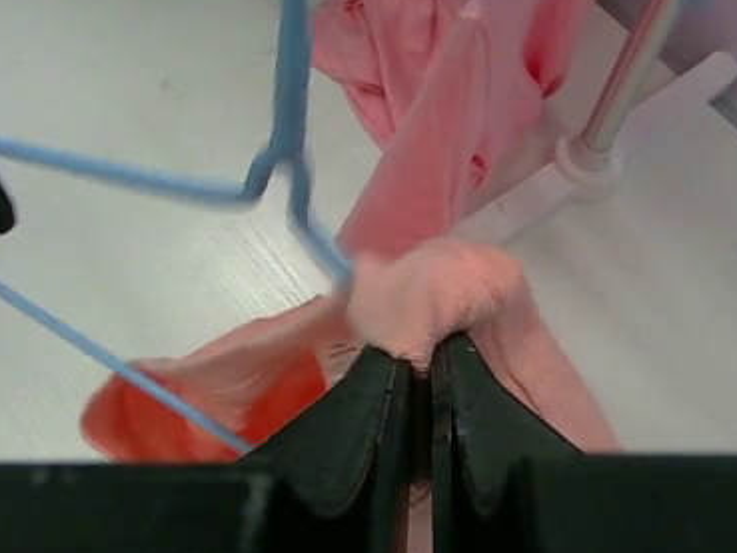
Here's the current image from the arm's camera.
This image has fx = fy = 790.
Q1. Find the depth of the surface at (638, 290). Report lengths in m. Format: JSON
A1. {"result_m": 0.593}

Q2. Range to the surface at (320, 474) in m? Format: JSON
A2. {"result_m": 0.078}

Q3. Where along the depth axis is the surface at (46, 338), counting from the camera in m? Format: JSON
A3. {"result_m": 0.542}

